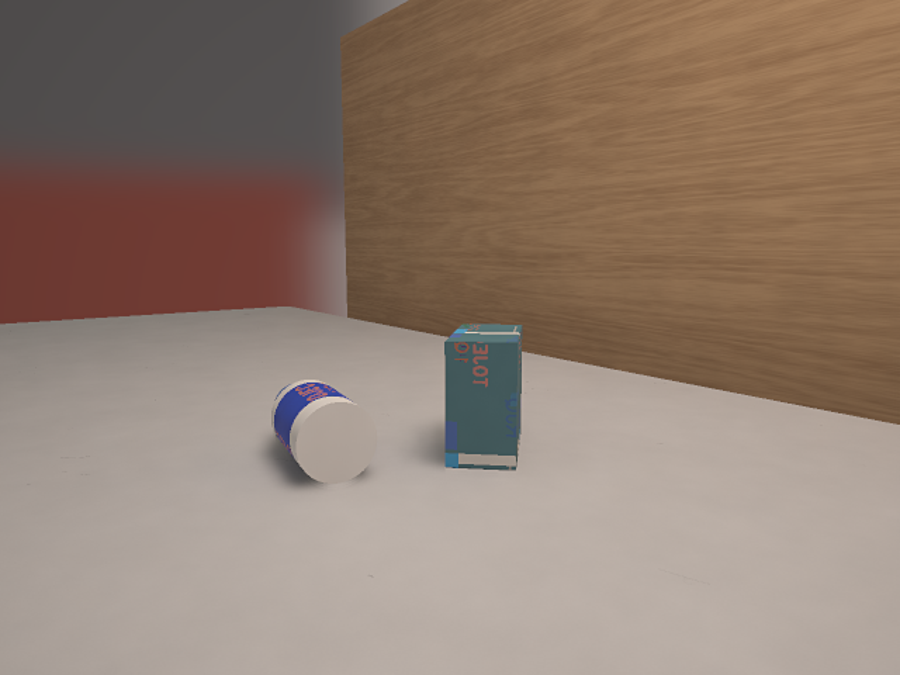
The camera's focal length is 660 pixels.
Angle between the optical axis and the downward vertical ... 82°
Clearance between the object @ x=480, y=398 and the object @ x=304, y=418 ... 40 mm
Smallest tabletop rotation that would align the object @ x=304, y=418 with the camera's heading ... 26°
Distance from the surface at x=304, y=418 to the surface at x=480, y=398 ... 99 mm
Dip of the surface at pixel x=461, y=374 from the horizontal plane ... 90°
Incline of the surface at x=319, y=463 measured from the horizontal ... 90°
